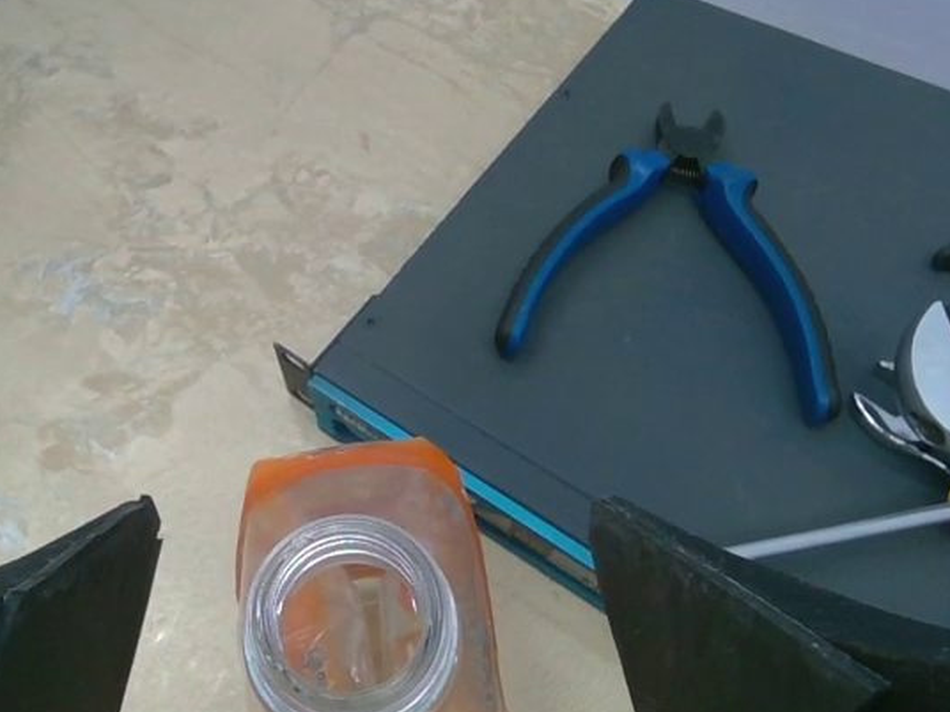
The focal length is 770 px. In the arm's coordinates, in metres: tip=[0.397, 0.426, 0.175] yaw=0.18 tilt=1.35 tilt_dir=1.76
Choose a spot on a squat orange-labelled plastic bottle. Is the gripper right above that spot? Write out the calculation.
Squat orange-labelled plastic bottle: at (369, 645)
Where the gripper would land: (398, 688)
Error right in the image ≈ 0.001 m
Error up in the image ≈ -0.029 m (measured parallel to the ground, though from here the point appears above the landing spot)
Image right, in the arm's axes = (cos(yaw), sin(yaw)) = (cos(0.18), sin(0.18)) = (0.984, 0.179)
Image up, in the arm's axes = (-sin(yaw), cos(yaw)) = (-0.179, 0.984)
Move = error right × image right + error up × image up = 0.001 × (0.984, 0.179) + (-0.029) × (-0.179, 0.984) = (0.006, -0.028) m
Goal = tip + move = (0.397, 0.426) + (0.006, -0.028) = (0.403, 0.398) m
Length of the move = √(0.006² + (-0.028)²) = 0.029 m
Lined up (within 0.02 m)? 0.029 ≥ 0.02, so no
